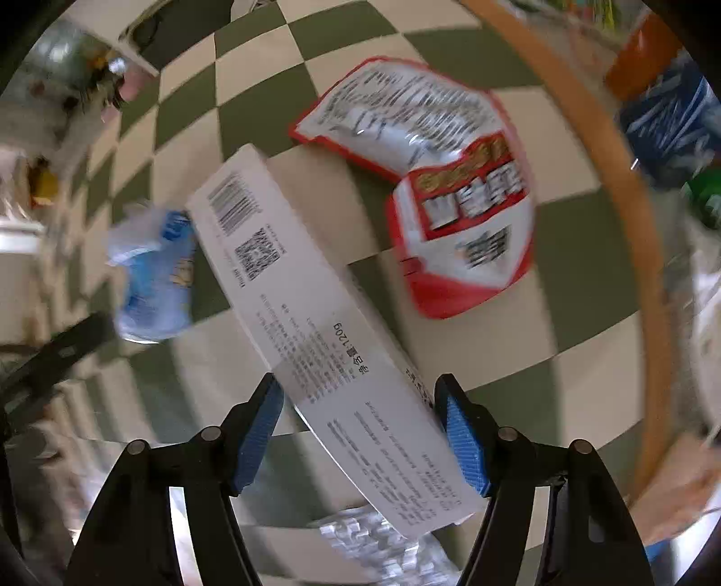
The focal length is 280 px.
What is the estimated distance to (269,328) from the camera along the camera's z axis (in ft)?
0.370

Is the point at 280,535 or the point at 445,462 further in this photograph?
the point at 280,535

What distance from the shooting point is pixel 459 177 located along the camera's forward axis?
0.349 feet

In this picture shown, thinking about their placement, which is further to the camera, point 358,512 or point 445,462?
point 358,512

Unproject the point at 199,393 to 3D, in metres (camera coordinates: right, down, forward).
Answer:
(-0.107, 0.058, 0.159)

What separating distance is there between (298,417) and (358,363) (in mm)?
73

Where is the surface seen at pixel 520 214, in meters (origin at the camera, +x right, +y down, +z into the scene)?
(0.073, -0.042, 0.104)

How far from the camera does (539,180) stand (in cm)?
11.8

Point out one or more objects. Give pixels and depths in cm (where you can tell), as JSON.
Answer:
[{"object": "long white box", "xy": [325, 325], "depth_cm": 10.8}, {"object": "red-and-white snack bag", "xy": [433, 180], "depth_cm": 10.9}, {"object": "blue packet", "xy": [672, 122]}]

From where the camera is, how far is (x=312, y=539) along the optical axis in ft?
0.492

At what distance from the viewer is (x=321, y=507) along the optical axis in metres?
0.147

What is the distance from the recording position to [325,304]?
0.108 metres

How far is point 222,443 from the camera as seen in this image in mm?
69

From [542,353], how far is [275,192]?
15.7cm

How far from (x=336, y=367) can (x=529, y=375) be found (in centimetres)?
10.3

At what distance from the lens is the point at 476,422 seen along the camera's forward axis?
0.077 meters

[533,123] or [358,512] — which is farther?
[358,512]

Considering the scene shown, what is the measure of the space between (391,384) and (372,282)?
5.5cm
